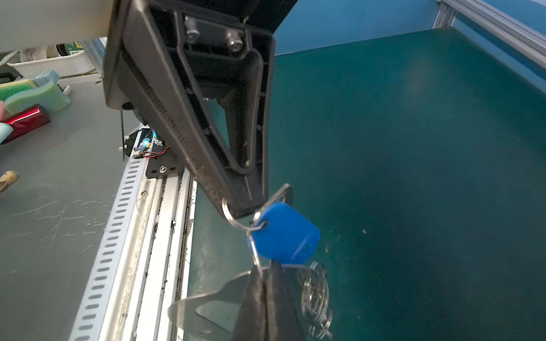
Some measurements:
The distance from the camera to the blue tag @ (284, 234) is 10.5 cm.
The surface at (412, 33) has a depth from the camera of 68.6 cm.
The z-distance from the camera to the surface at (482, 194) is 41.2 cm.
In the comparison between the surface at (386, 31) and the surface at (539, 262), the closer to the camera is the surface at (539, 262).
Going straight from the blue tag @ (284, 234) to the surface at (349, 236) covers 31.0 cm.
